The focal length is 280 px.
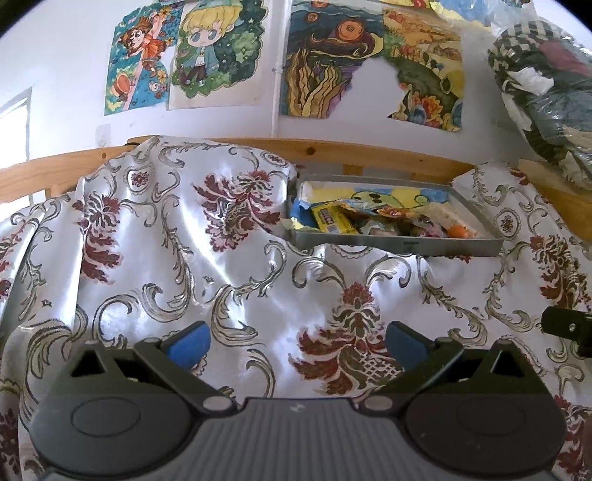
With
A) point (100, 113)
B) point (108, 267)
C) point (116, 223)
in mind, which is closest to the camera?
point (108, 267)

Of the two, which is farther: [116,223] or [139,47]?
[139,47]

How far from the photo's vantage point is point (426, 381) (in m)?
0.065

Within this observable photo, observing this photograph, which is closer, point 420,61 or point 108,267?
point 108,267

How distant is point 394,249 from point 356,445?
0.356 meters

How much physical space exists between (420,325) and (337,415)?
0.960ft

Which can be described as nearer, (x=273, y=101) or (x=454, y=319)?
(x=454, y=319)

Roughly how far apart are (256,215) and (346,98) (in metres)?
0.449

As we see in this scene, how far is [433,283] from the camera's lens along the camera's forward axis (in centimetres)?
34.3

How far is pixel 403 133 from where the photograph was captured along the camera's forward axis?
2.153 ft

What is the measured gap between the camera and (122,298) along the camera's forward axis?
23.5cm

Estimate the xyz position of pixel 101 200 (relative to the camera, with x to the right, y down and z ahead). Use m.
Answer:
(-0.277, -0.079, 0.306)

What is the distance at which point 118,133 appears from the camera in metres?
0.636

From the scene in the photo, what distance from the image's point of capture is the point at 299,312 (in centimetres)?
31.9

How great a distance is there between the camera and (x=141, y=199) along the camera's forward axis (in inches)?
14.36

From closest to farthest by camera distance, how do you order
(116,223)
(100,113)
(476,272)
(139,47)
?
1. (116,223)
2. (476,272)
3. (139,47)
4. (100,113)

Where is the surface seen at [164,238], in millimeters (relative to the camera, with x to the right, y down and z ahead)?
(-175, -24, 326)

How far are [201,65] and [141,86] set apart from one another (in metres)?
0.195

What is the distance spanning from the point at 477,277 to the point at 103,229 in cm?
53.6

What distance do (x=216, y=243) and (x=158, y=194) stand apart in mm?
117

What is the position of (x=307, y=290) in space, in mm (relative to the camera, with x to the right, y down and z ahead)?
(11, 42, 345)

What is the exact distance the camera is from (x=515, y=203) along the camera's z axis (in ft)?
1.362

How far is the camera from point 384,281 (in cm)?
32.4
